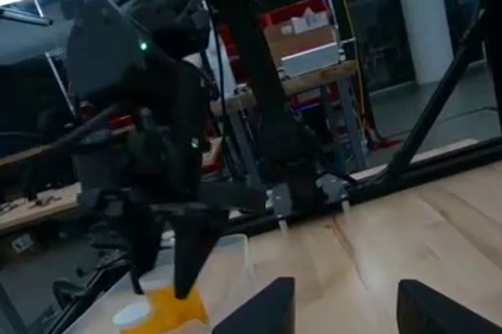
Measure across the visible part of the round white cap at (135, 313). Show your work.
Real span ≈ 3.6 cm
Opposite edges: (114, 325), (149, 307)
Span in pixels = √((149 − 114)² + (325 − 307)²) = 39 px
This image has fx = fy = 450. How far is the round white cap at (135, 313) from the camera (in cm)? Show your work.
Distance from the camera = focal length × real span / span in pixels = 450 × 3.6 / 39 = 41.5 cm
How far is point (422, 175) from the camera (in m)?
0.773
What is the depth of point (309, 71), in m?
2.230
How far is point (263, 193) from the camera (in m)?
0.401
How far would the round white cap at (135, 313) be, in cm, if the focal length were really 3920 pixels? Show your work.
Distance from the camera = focal length × real span / span in pixels = 3920 × 3.6 / 39 = 361.8 cm
